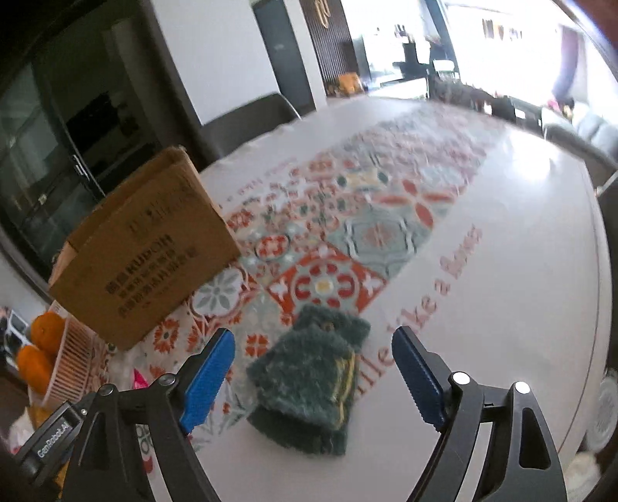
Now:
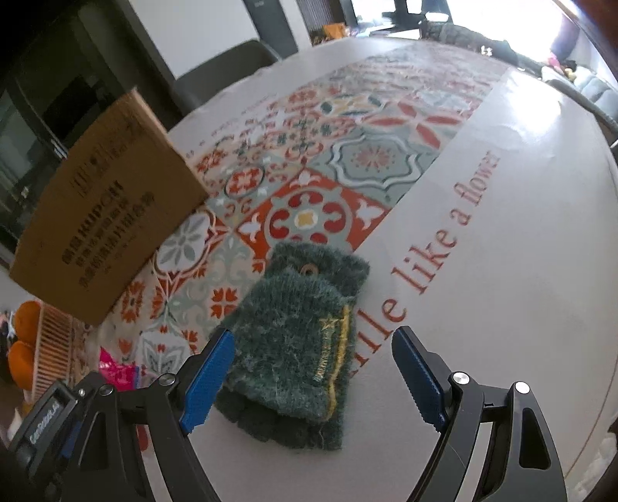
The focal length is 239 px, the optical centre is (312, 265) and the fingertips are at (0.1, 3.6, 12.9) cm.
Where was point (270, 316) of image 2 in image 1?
[300, 358]
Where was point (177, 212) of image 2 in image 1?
[213, 265]
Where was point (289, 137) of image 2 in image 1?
[310, 209]
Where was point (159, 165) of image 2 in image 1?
[204, 225]
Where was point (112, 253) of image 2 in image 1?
[153, 291]
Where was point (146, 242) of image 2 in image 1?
[184, 287]
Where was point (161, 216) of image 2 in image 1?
[200, 267]
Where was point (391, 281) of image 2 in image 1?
[385, 336]
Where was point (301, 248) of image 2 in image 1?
[322, 310]
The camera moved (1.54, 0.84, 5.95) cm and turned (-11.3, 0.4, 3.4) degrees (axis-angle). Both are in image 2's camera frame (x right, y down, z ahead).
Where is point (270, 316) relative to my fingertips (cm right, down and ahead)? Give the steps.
Match in image 1: (300, 358)
Lens distortion: small
Without the rotation = (300, 358) rotated by (11.3, -0.4, -3.4) degrees = (303, 308)
Parallax in x = 303 − 270 = 33 px
Pixels from centre = 303 − 312 = -9 px
Depth = (focal length × move right − pixels from centre × move ahead) ÷ parallax = (239 × 1.54 − (-9) × 5.95) ÷ 33 = (368.06 − (-53.55)) ÷ 33 = 421.61 ÷ 33 = 12.8 cm
Right of the camera = (x − centre x) × depth ÷ focal length = (270 − 312) × 12.8 ÷ 239 = -2.2 cm
Down from the camera = (y − centre y) × depth ÷ focal length = (316 − 265) × 12.8 ÷ 239 = 2.7 cm
Offset = (right, down, depth) − fingertips = (-2.2, 2.7, 12.8) − (0.1, 3.6, 12.9) = (-2.3, -0.9, -0.1) cm
Is that point where the fingertips would close? maybe
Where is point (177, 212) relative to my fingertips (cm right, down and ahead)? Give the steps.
Match in image 1: (213, 265)
Lens distortion: too large to triangulate
Depth by eye ≈ 22.0 cm
Right of the camera ≈ -14.4 cm
Down from the camera ≈ -5.7 cm
Offset = (right, down, depth) − fingertips = (-14.4, -5.7, 22.0) − (0.1, 3.6, 12.9) = (-14.5, -9.3, 9.1) cm
Is that point where the fingertips would close? no
